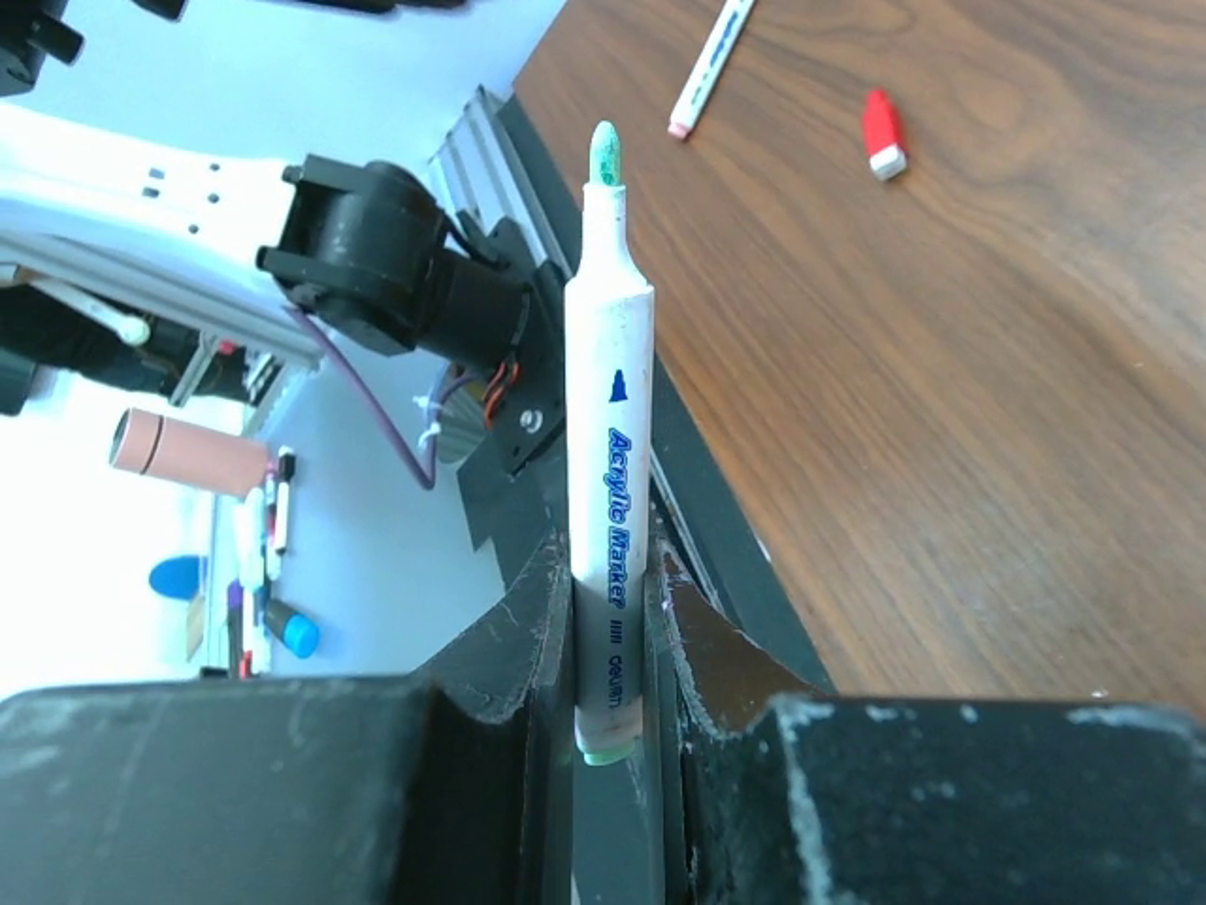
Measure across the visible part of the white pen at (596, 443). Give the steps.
True span ≈ 1.3 cm
Edges: (566, 443), (649, 443)
Apparent span = 649 - 566 = 83 px
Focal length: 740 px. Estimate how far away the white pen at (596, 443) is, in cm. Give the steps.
Distance = focal length × true span / apparent span = 740 × 1.3 / 83 = 11.6 cm
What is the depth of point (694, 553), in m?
0.329
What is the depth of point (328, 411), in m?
0.686
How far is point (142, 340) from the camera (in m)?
1.302
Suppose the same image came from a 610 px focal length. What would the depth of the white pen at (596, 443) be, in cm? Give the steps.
Distance = focal length × true span / apparent span = 610 × 1.3 / 83 = 9.6 cm
